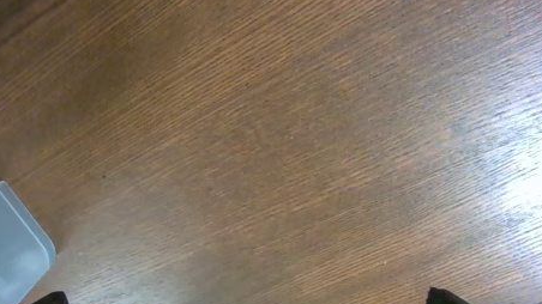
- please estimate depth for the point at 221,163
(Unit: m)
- 0.246 metres.
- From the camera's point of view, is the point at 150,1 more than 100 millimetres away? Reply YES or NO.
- YES.
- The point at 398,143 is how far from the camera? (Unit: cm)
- 23.2 centimetres.
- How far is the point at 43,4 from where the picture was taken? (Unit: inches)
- 8.9 inches.
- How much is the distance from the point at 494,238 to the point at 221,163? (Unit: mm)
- 174 millimetres.
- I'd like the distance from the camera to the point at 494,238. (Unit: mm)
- 244 millimetres.
